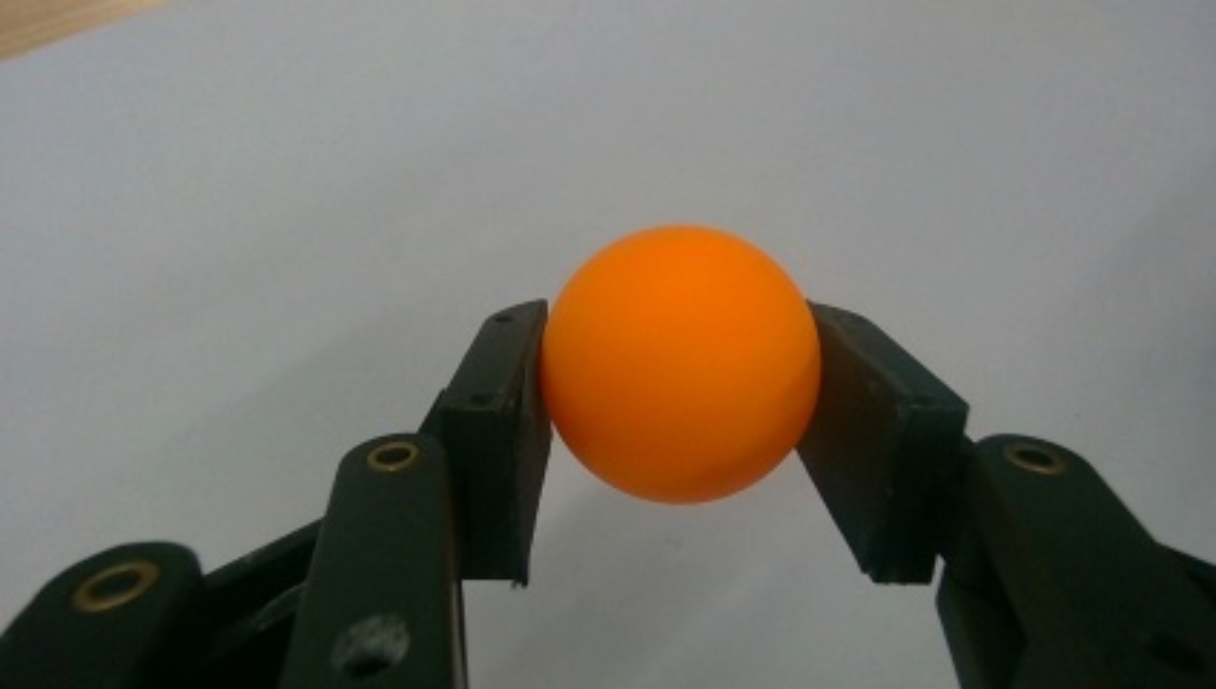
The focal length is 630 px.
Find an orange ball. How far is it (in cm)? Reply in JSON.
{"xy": [681, 337], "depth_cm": 8.3}
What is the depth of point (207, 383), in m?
0.164
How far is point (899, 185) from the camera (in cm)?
22.8
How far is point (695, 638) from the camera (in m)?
0.152
